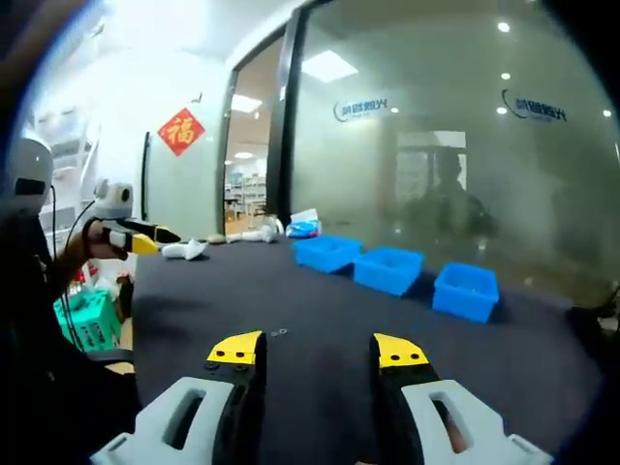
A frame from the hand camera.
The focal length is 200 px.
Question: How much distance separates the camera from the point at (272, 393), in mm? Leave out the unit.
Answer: 150

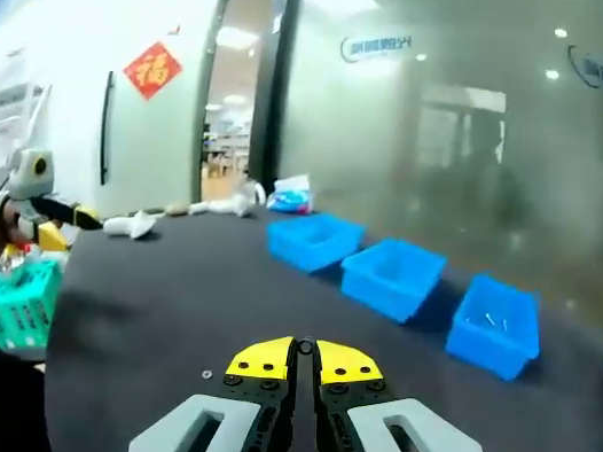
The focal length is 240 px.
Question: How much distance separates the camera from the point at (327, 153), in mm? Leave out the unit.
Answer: 722

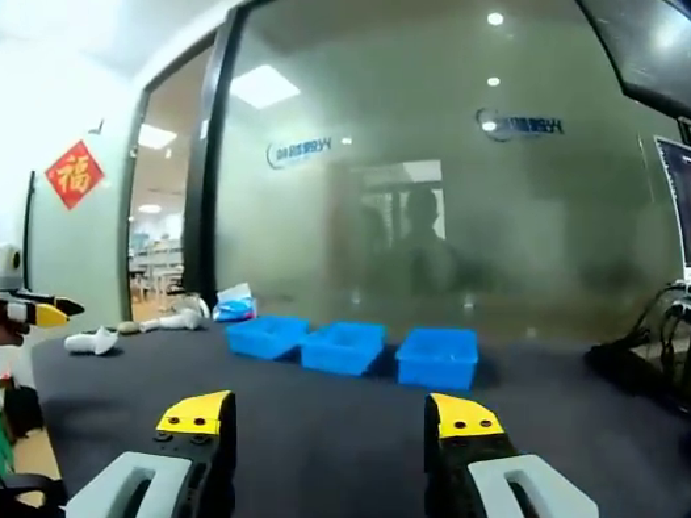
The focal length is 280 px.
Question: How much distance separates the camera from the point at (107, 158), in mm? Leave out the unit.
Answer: 1198

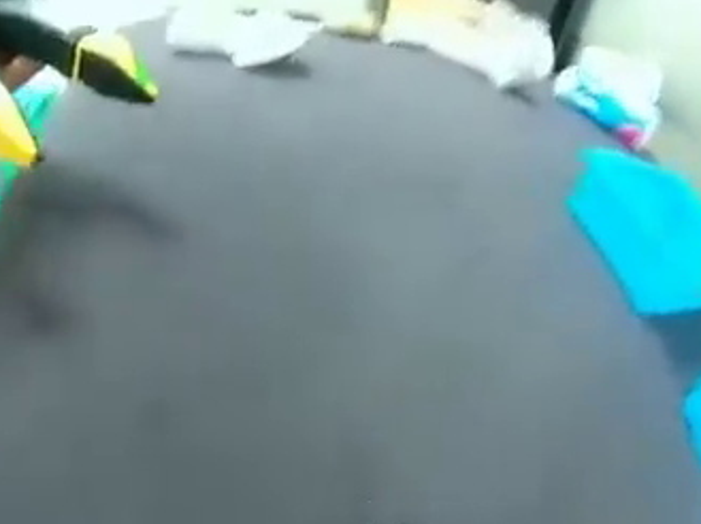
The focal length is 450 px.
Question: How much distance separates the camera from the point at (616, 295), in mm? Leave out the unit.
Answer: 276

